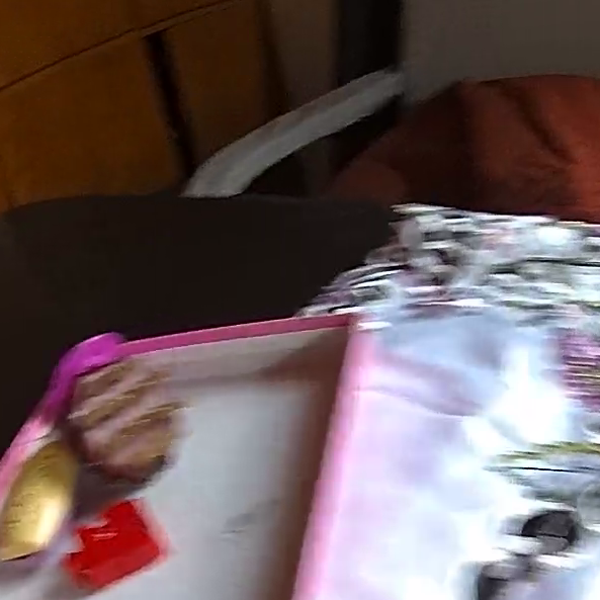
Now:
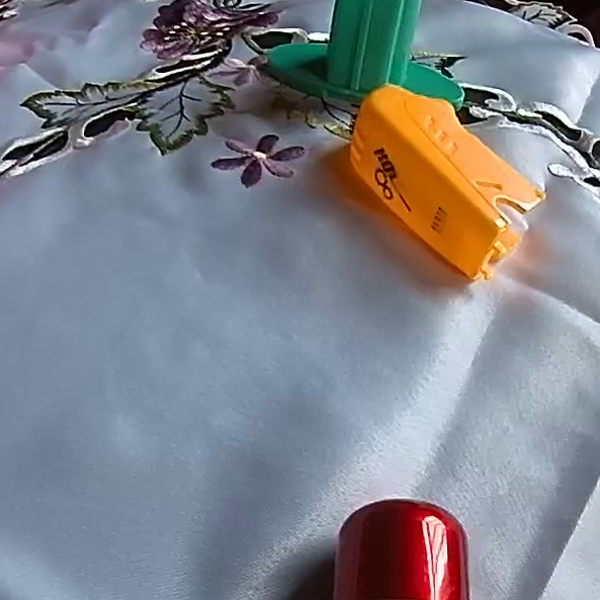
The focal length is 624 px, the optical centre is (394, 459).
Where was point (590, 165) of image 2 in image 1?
out of view
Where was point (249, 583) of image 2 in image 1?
out of view
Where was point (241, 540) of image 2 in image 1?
out of view
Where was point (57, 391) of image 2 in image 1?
out of view
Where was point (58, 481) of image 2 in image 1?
out of view
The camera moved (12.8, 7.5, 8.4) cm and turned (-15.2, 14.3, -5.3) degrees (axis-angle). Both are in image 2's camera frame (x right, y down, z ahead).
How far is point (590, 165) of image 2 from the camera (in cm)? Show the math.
In image 1: out of view, so can't triangulate
Depth ≈ 20.8 cm
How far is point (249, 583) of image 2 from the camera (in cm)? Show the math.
In image 1: out of view, so can't triangulate
Depth ≈ 12.2 cm
